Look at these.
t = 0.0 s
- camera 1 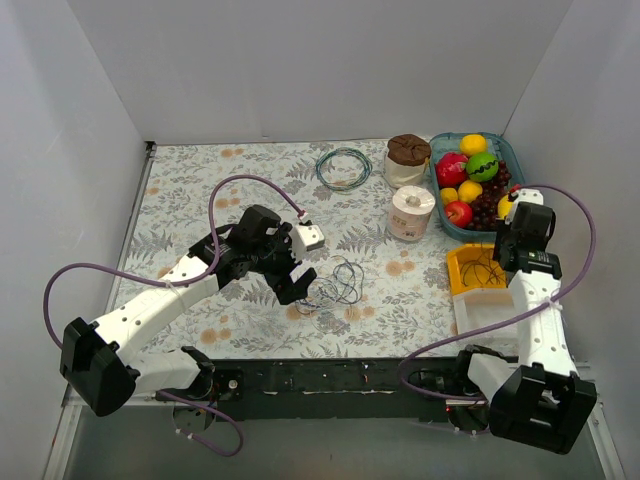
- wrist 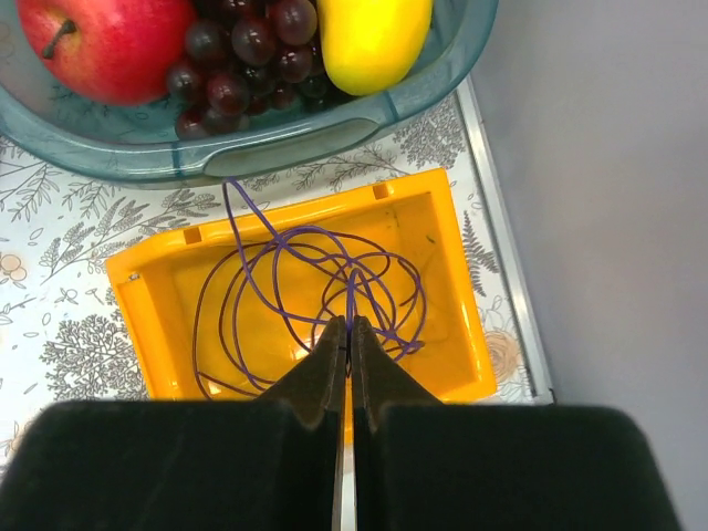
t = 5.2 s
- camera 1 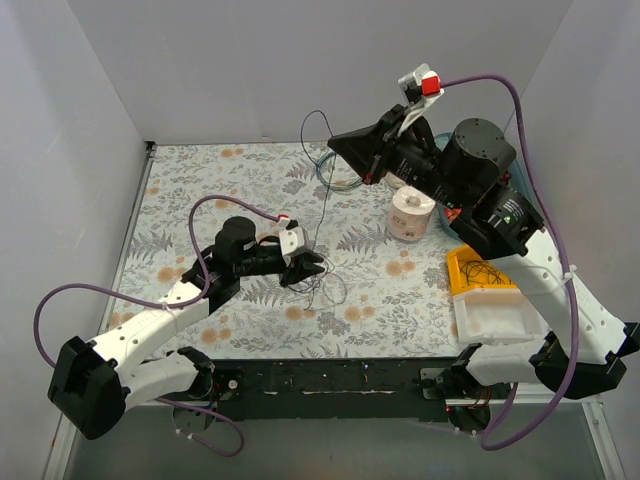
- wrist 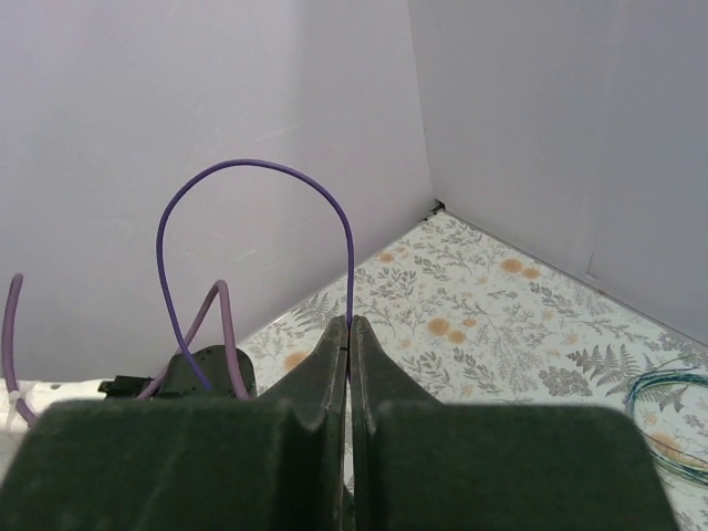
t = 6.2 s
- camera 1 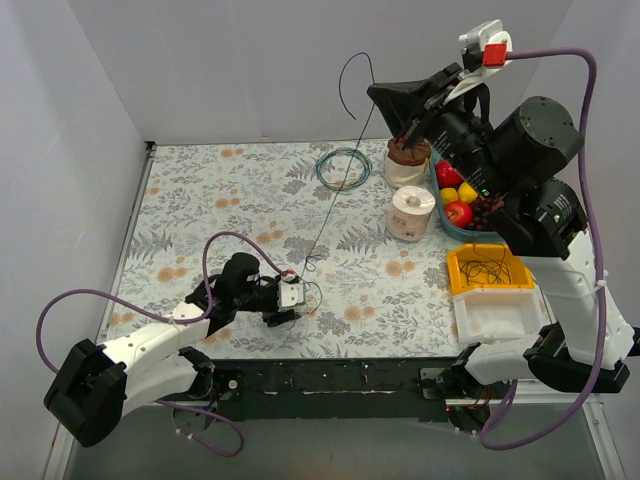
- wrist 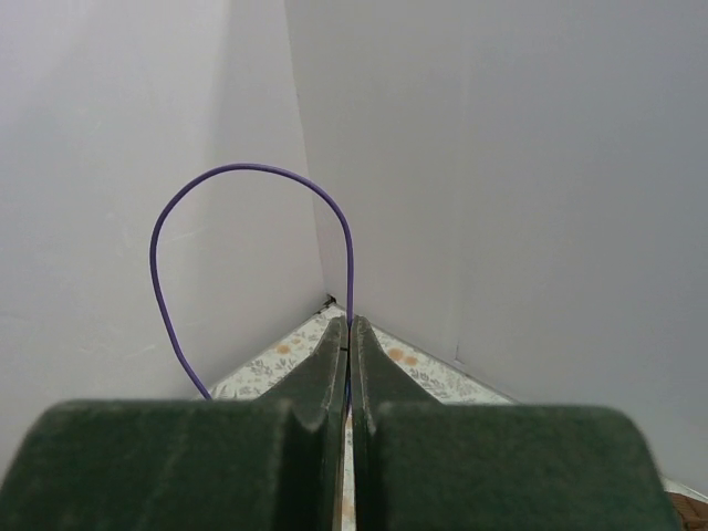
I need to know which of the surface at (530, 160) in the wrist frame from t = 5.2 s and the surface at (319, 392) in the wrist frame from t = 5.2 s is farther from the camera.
The surface at (530, 160) in the wrist frame from t = 5.2 s is further away.
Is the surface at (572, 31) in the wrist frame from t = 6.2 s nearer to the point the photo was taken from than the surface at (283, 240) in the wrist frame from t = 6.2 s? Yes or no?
yes
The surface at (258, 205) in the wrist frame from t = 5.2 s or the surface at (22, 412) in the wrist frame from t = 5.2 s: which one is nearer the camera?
The surface at (22, 412) in the wrist frame from t = 5.2 s, by the look of it.
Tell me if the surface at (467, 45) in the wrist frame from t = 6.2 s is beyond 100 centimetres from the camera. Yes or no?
no
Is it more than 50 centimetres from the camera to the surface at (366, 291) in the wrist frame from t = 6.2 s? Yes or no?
yes
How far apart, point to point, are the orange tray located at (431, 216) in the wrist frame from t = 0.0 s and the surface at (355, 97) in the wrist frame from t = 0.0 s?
It comes to 8 centimetres.
